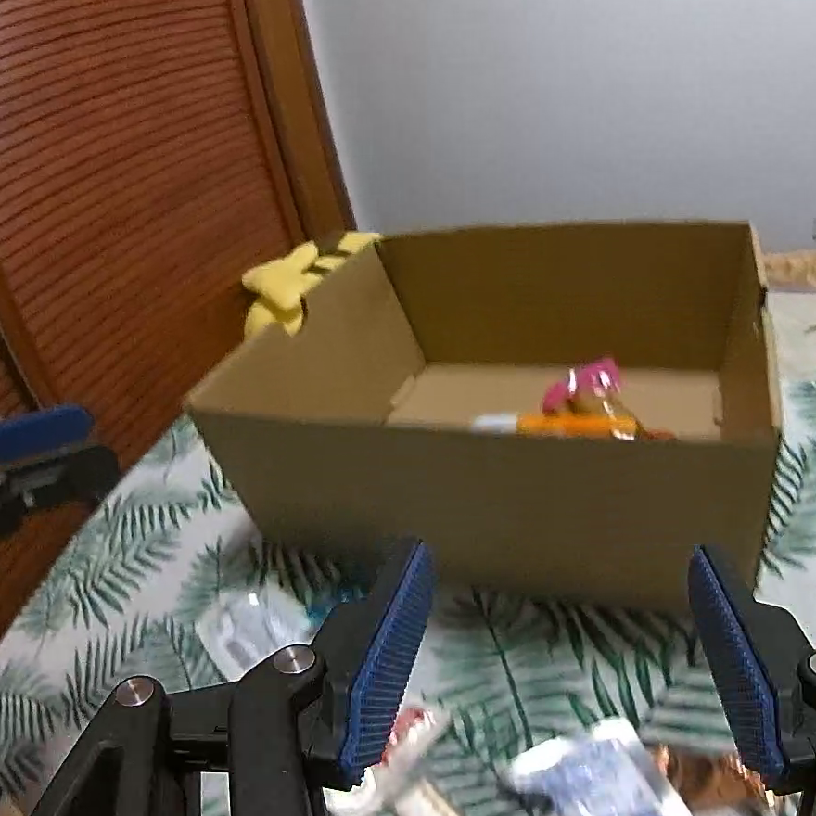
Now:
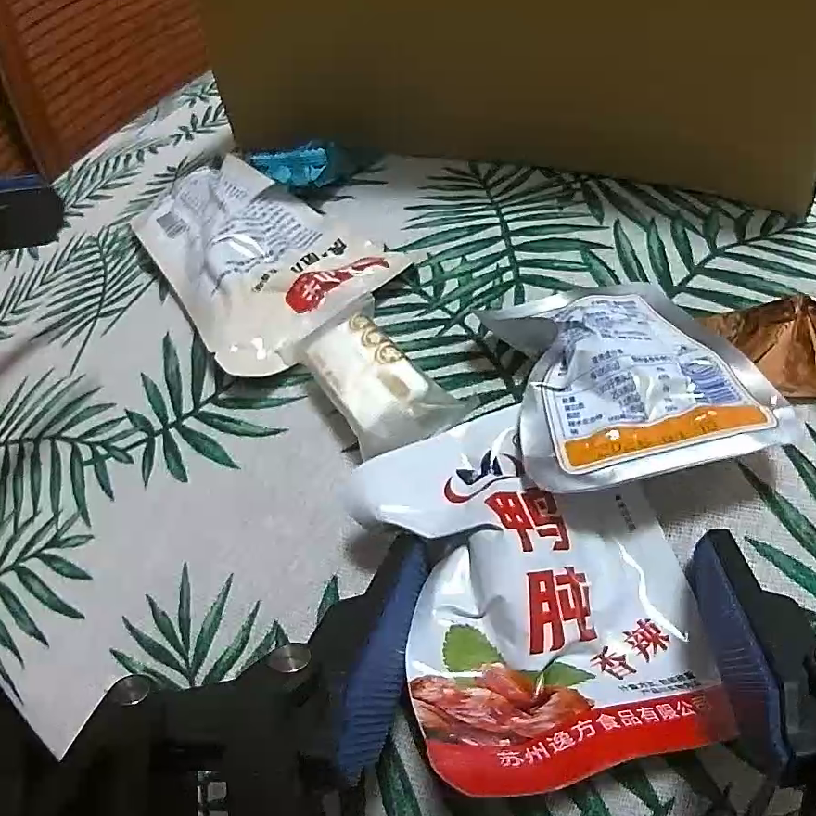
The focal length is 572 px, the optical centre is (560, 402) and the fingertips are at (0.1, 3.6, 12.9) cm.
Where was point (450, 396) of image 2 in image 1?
out of view
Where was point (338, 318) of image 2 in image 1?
[411, 783]
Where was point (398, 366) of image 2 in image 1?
out of view
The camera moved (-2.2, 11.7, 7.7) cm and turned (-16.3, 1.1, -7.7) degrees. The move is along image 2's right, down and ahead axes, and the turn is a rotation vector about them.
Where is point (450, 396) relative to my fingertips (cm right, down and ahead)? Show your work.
Match in image 1: out of view, so can't triangulate
Depth by eye: about 14.5 cm
Right of the camera = (x - centre x) * depth / focal length = (450 - 560) * 14.5 / 572 = -2.8 cm
Down from the camera = (y - centre y) * depth / focal length = (396 - 402) * 14.5 / 572 = -0.2 cm
From the fingertips = (right, down, depth) - fingertips = (-2.8, -0.2, 14.5) - (0.1, 3.6, 12.9) = (-2.9, -3.8, 1.6) cm
Between the fingers? no
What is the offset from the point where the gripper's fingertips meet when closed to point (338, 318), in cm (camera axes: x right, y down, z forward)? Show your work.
Match in image 1: (411, 783)
Lens distortion: too large to triangulate
Depth by eye: about 15.2 cm
Right of the camera: about -6.3 cm
Down from the camera: about -2.4 cm
From the fingertips = (right, down, depth) - fingertips = (-6.3, -2.4, 15.2) - (0.1, 3.6, 12.9) = (-6.4, -6.0, 2.3) cm
Between the fingers? no
